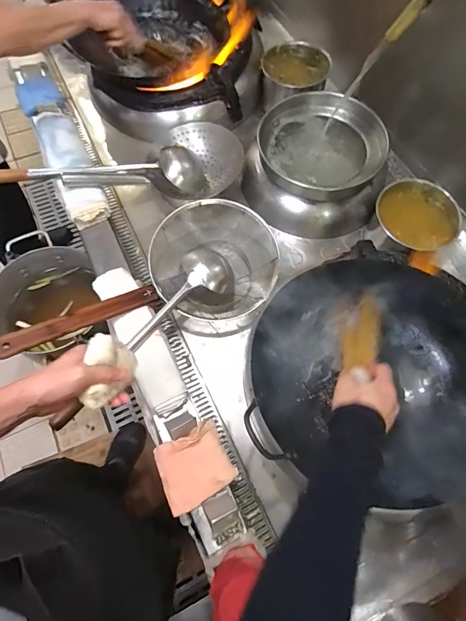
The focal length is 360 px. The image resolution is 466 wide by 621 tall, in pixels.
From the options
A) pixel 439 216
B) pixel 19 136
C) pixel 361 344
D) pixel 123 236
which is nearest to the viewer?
pixel 361 344

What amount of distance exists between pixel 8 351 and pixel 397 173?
3.411ft

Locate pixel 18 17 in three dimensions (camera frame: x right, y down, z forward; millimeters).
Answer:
(-403, -551, 676)

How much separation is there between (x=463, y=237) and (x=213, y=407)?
78.1cm

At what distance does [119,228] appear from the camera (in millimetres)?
912

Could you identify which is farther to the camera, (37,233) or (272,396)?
(37,233)

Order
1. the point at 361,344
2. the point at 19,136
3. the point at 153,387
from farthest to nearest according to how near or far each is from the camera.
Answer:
the point at 19,136 > the point at 153,387 > the point at 361,344

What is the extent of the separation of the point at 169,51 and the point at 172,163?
392 millimetres

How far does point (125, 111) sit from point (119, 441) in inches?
43.99

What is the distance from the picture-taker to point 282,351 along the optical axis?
0.685 metres

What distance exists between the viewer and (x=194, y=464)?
66.3cm

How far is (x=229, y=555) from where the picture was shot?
61.3cm

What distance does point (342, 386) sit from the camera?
50.6cm

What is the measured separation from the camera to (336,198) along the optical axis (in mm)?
872

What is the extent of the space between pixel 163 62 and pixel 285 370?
3.107 feet

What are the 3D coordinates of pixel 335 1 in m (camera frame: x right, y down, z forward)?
(0.348, -1.052, 1.226)

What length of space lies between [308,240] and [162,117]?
536mm

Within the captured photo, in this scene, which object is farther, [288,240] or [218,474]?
[288,240]

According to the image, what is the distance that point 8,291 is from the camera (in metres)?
0.974

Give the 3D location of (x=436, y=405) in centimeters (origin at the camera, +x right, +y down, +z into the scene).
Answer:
(35.3, 16.5, 62.5)

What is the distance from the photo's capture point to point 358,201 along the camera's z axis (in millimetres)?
908

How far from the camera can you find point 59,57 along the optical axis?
115.4 centimetres

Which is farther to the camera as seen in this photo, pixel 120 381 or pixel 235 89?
pixel 235 89
